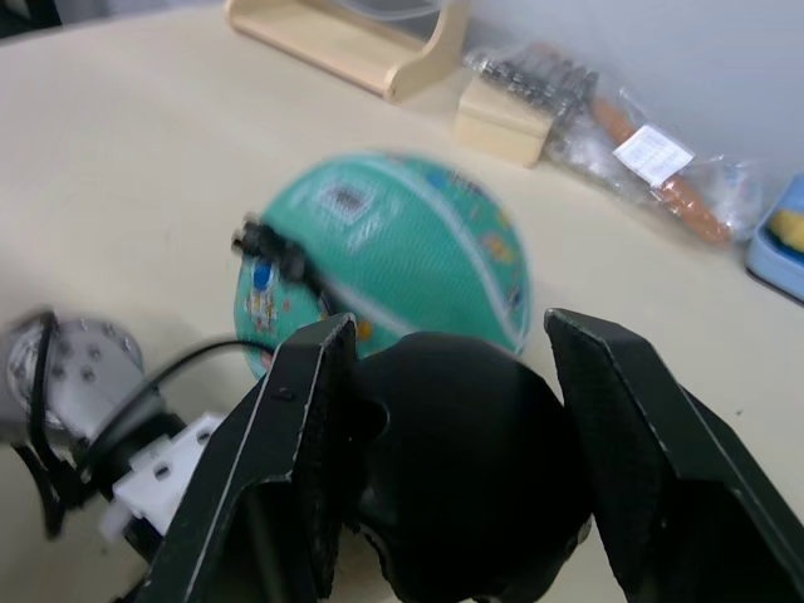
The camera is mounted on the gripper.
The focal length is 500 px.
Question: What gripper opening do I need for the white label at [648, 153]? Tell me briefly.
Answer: Around 6.0cm, I'd say.

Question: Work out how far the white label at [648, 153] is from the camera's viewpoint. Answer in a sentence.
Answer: It's about 50.9cm away.

